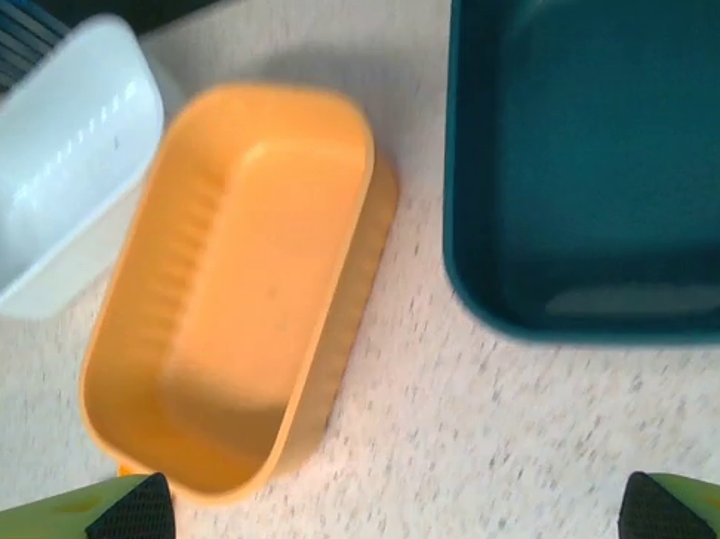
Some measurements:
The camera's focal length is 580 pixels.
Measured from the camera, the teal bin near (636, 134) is 31.7 centimeters away.
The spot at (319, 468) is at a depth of 35.8 centimeters.
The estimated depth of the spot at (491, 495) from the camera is 30.9 centimeters.
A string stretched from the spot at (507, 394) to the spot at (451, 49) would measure 18.9 centimeters.
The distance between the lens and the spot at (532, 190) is 33.6 centimeters.
